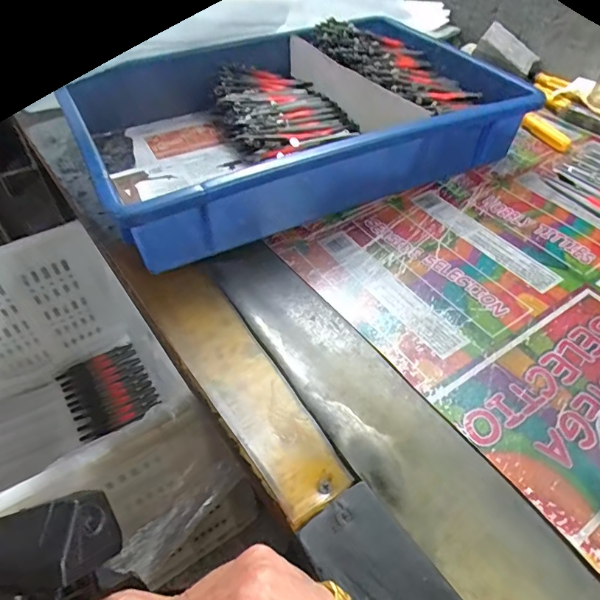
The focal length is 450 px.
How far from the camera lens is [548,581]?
230 mm

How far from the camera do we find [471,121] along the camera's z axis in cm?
43.0

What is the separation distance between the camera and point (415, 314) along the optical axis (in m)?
0.348

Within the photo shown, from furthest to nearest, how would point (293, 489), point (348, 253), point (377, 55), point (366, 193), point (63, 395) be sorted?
1. point (63, 395)
2. point (377, 55)
3. point (366, 193)
4. point (348, 253)
5. point (293, 489)

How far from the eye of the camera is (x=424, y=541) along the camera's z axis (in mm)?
242

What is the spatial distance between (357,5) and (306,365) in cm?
54.9

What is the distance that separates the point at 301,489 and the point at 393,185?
30.5 cm

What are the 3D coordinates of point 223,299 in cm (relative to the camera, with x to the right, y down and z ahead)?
(-6.1, 0.0, 36.0)

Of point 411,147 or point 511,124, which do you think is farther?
point 511,124

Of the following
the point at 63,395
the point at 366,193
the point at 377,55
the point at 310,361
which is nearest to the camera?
the point at 310,361

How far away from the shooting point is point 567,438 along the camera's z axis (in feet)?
0.921

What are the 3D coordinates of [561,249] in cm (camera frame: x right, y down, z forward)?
(23.1, -4.5, 39.8)

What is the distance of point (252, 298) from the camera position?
0.359 meters

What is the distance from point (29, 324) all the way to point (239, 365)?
0.484 meters

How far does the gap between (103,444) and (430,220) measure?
0.364m

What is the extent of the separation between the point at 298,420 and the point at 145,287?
0.163 m

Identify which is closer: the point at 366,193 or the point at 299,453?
the point at 299,453

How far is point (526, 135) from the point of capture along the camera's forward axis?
53.2 cm

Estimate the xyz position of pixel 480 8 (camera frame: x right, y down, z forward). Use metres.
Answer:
(0.265, -0.428, 0.662)

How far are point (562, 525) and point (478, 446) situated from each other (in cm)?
5.7

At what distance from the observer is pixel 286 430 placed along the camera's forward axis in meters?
0.280

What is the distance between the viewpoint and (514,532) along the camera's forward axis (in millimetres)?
246

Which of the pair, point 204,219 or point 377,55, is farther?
point 377,55
